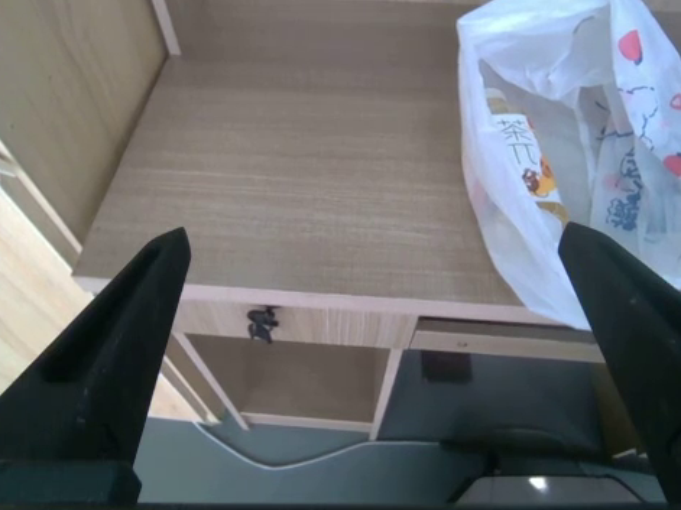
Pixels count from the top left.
Q1. Please report the distance between the lens and the shopping bag @ (589,139). [cm] Tell me briefly.
A1. Around 52.1 cm.

Q2. does the camera sit more than 100 cm from pixel (86,140)
Reply YES or NO.
A2. NO

Q3. Where along the depth axis is pixel (285,285), counting from the camera in cm? Answer in a sentence.
A3. Its depth is about 41.6 cm.

Q4. Which is the more faraway one, pixel (418,268) or pixel (294,117)? Answer in a sentence.
A4. Pixel (294,117), it's more distant.

